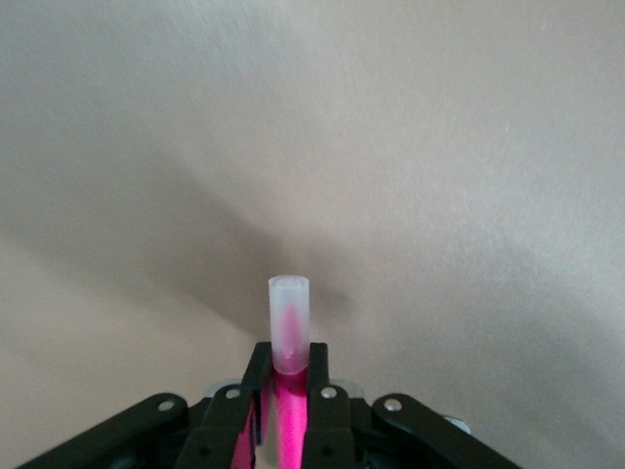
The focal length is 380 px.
how far apart point (590, 34) and the pink marker at (289, 322)
No need to be exact.
Estimated: 6 in.
Depth reading at the pink marker at (289, 322)? No need to be exact.
I'd say 5 in.
From this vantage point, how far off is point (70, 301)? No need to be exact.
About 8 in.
Which of these two is further from the camera: point (335, 109), point (459, 394)?
Point (459, 394), I'd say.
Need depth of point (159, 267) from the camera. No need to be exact.
Around 7 in.
